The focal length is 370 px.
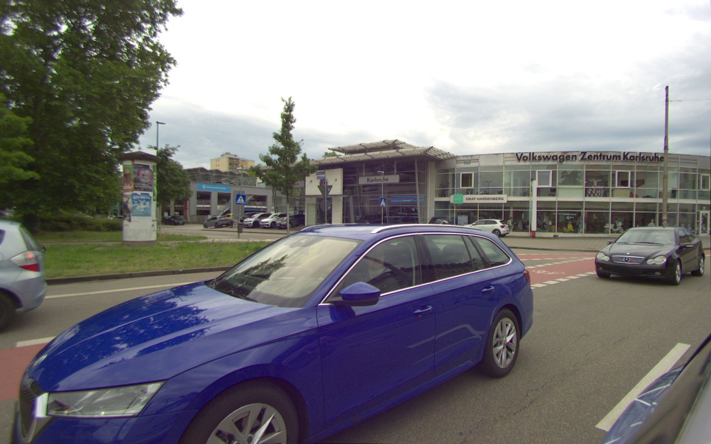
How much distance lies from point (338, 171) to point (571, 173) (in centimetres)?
2256

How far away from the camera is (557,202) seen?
33.2 meters

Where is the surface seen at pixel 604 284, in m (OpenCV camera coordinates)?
(6.10, 1.54, 8.83)

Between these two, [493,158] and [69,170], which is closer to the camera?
[69,170]

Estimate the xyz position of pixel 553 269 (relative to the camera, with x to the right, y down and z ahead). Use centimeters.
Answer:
(643, 158, 1167)

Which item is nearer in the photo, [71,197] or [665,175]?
[71,197]

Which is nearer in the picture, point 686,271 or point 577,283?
point 577,283

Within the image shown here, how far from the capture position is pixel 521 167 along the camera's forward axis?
33.8 m

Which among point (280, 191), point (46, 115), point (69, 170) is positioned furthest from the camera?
point (69, 170)

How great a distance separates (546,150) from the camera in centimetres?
3222

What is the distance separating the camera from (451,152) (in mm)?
33821

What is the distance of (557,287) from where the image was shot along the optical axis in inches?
333

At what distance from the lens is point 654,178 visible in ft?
110

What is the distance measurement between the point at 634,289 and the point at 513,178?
2772 centimetres

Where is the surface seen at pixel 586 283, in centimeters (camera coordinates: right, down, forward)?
(571, 154, 890)

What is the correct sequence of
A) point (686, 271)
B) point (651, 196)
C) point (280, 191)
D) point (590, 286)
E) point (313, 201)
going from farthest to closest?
1. point (313, 201)
2. point (651, 196)
3. point (280, 191)
4. point (686, 271)
5. point (590, 286)

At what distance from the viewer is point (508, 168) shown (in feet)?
111

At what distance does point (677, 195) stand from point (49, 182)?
48.1m

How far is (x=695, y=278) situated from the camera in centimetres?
998

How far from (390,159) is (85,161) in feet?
81.8

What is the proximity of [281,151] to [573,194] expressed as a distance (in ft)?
90.2

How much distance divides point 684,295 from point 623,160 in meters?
29.8

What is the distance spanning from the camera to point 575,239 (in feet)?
91.1
